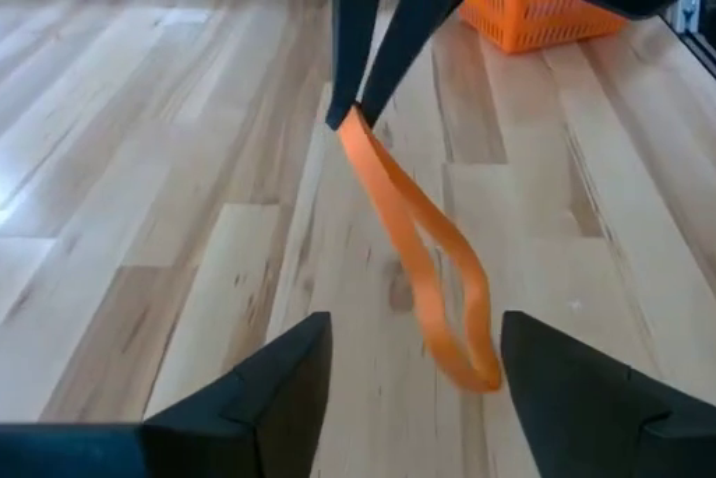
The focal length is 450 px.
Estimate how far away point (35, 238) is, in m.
0.252
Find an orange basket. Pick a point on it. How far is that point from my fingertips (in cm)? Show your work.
Where the fingertips would meet: pixel (423, 334), depth ~ 11.0 cm
Orange basket: pixel (525, 25), depth ~ 36.6 cm
Ahead = object depth - fingertip depth = 36.6 - 11.0 = 25.6 cm
Right of the fingertips ~ 10.7 cm
Down from the fingertips ~ -20.6 cm
Straight-line distance = sqrt(ahead**2 + right**2 + down**2) = sqrt(25.6**2 + 10.7**2 + (-20.6)**2) = 34.6 cm
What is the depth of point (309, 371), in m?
0.081
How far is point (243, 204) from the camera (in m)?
0.269
